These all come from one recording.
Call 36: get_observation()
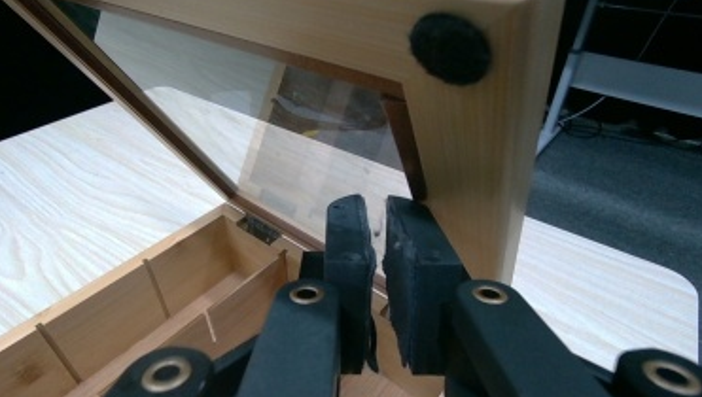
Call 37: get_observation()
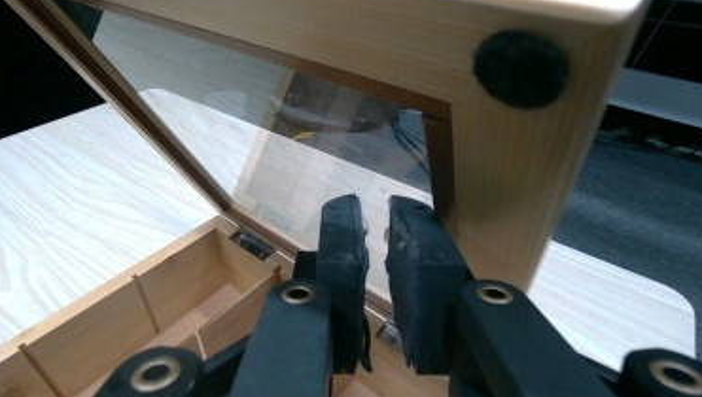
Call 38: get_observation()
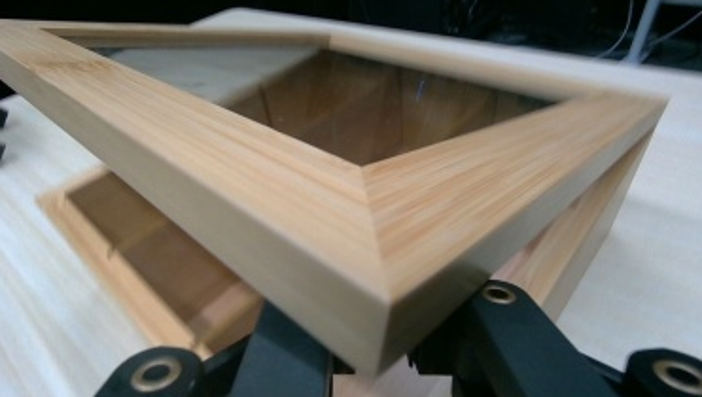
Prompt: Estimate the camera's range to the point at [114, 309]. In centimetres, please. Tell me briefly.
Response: 24.6 centimetres.

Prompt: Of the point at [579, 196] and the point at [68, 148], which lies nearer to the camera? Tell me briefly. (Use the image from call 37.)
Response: The point at [68, 148] is closer.

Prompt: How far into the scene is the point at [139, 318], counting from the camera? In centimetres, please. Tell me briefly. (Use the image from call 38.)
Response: It's about 14.4 centimetres away.

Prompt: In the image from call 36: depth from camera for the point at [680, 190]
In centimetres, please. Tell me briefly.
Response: It's roughly 161.8 centimetres from the lens.

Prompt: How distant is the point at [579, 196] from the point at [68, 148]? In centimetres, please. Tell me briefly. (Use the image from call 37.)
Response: ~165.9 centimetres

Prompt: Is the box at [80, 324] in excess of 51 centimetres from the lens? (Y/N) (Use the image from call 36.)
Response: N

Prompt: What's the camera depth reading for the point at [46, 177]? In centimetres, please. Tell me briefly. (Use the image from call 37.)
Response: It's 48.6 centimetres away.

